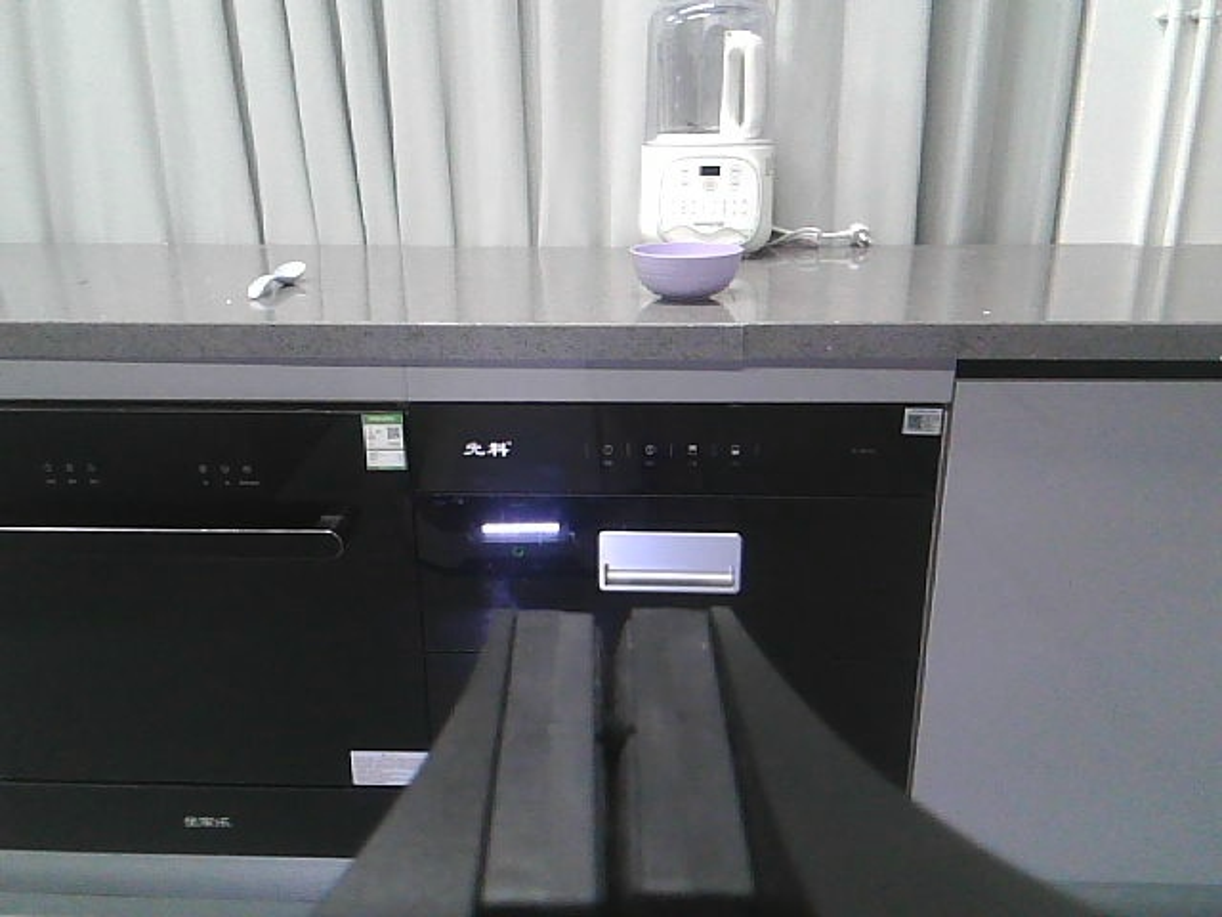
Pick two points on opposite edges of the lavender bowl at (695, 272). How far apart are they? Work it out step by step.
Physical size ~ 11.4 cm
Edges: (636, 272), (736, 272)
Size in pixels = 736 - 636 = 100 px
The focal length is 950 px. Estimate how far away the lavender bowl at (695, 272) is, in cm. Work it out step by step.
Depth = focal length * physical size / size in pixels = 950 * 11.4 / 100 = 108.3 cm
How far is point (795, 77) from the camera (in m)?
1.527
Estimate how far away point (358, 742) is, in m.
1.184
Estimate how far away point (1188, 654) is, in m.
1.113
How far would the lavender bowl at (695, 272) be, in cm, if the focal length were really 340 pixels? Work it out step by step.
Depth = focal length * physical size / size in pixels = 340 * 11.4 / 100 = 38.8 cm
